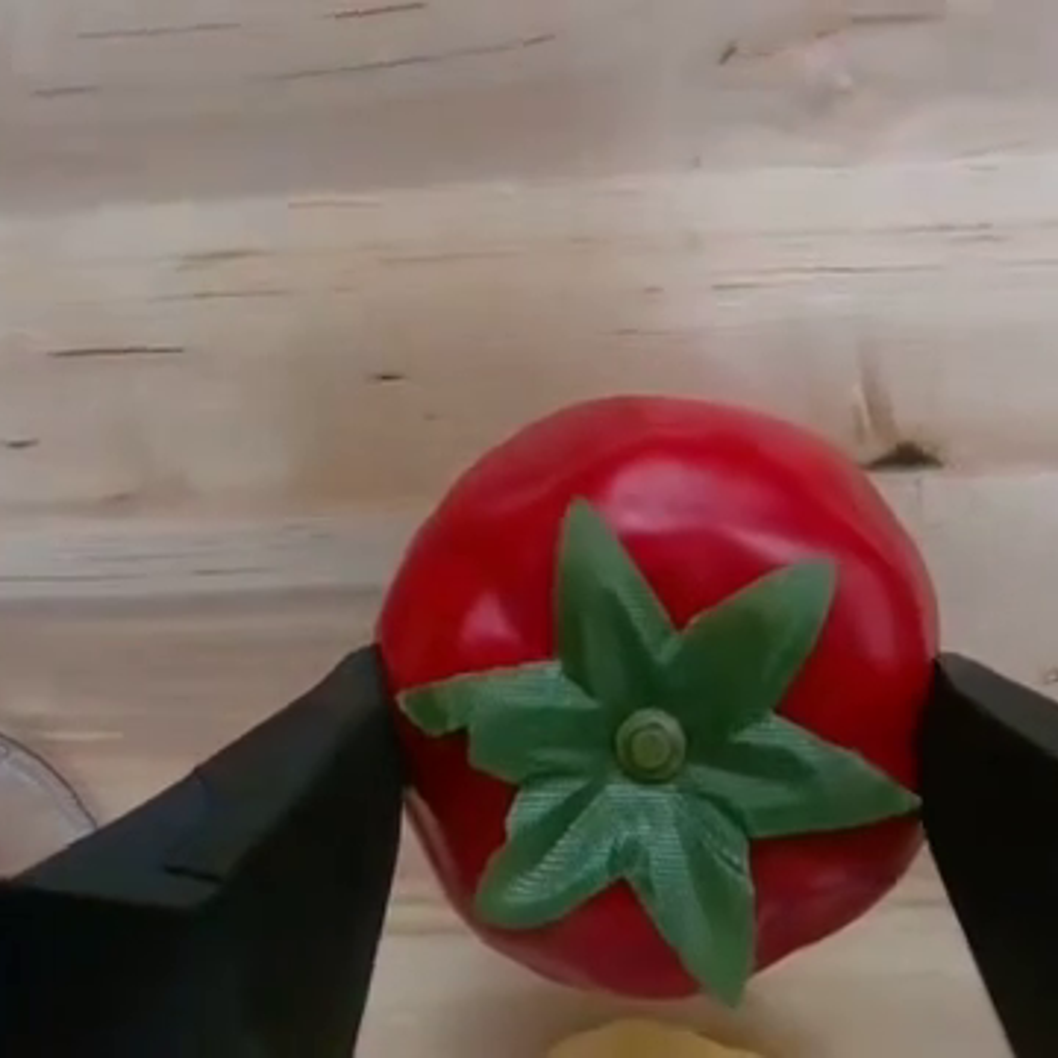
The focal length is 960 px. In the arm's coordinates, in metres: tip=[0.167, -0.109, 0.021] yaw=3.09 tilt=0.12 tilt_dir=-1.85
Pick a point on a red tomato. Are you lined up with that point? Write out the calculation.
Red tomato: pixel (656, 706)
Where the gripper would land: (679, 696)
Offset right in the image ≈ -0.004 m
Offset up in the image ≈ 0.007 m
Image right, in the arm's axes = (cos(yaw), sin(yaw)) = (cos(3.09), sin(3.09)) = (-0.999, 0.052)
Image up, in the arm's axes = (-sin(yaw), cos(yaw)) = (-0.052, -0.999)
Move = offset right · image right + offset up · image up = -0.004 · (-0.999, 0.052) + 0.007 · (-0.052, -0.999) = (0.004, -0.007) m
Target = tip + move = (0.167, -0.109) + (0.004, -0.007) = (0.171, -0.116) m
Distance to move = √(0.004² + (-0.007)²) = 0.008 m
Lined up (within 0.02 m)? 0.008 < 0.02, so yes
